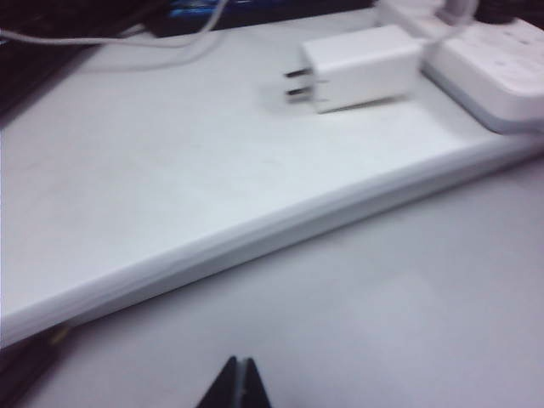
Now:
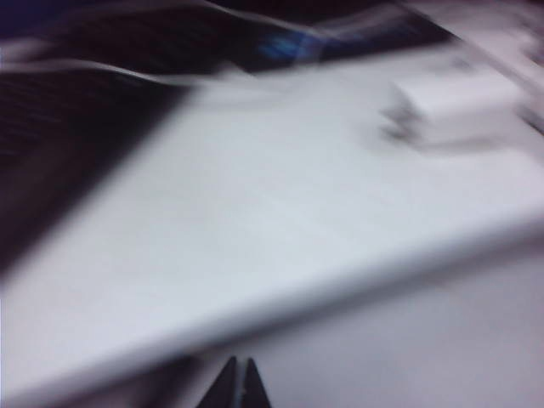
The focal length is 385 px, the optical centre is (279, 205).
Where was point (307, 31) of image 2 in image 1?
out of view
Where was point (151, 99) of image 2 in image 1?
[27, 63]
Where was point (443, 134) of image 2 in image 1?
[338, 95]
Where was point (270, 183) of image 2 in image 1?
[160, 151]
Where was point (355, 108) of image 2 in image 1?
[260, 70]
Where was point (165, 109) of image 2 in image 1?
[45, 73]
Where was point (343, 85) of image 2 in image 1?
[251, 46]
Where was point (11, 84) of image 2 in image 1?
out of view
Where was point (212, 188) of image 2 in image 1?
[94, 159]
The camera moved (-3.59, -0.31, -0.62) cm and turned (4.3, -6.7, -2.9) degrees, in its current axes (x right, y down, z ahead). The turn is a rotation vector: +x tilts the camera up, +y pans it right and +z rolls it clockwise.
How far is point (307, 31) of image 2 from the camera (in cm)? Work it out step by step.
Match in image 1: out of view, so can't triangulate
Depth by eye ≈ 41.8 cm
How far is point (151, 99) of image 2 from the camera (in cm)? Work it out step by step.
Match in image 1: (27, 63)
Lens distortion: small
Without the rotation = (27, 63) rotated by (-4.3, 6.7, 2.9) degrees = (98, 93)
Parallax in x = 98 − 151 = -53 px
Pixels from centre = 98 − 279 = -181 px
Depth = (focal length × move right − pixels from centre × move ahead) ÷ parallax = (385 × (-3.59) − (-181) × (-0.62)) ÷ (-53) = (-1382.15 − 112.22) ÷ (-53) = -1494.37 ÷ (-53) = 28.2 cm
